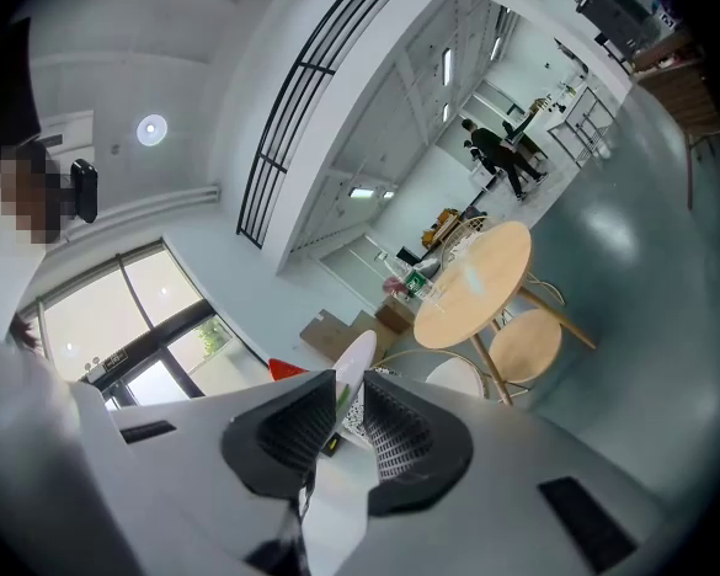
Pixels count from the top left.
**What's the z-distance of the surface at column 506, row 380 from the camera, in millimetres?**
about 625 mm

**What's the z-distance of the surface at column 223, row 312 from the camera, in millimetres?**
about 2190 mm

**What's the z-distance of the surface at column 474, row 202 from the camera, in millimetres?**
about 5313 mm

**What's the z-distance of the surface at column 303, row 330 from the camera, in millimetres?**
about 2510 mm

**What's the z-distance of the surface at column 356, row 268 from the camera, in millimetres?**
about 5044 mm

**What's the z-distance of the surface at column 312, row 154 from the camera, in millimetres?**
about 1885 mm

